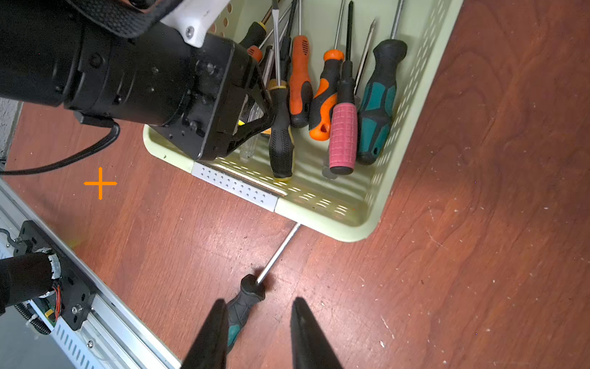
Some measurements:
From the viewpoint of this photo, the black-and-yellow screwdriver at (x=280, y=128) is 233 mm away.
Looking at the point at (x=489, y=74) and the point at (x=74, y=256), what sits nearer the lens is the point at (x=489, y=74).
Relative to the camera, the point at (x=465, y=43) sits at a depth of 230 mm.
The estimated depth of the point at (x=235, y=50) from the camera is 128 mm.
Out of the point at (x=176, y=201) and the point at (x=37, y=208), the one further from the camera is the point at (x=37, y=208).
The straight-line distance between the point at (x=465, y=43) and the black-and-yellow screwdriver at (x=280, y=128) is 172 mm.
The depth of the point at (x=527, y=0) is 220 mm.
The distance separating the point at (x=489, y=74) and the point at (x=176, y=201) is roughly 341 mm.
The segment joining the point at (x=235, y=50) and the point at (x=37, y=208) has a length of 505 mm.
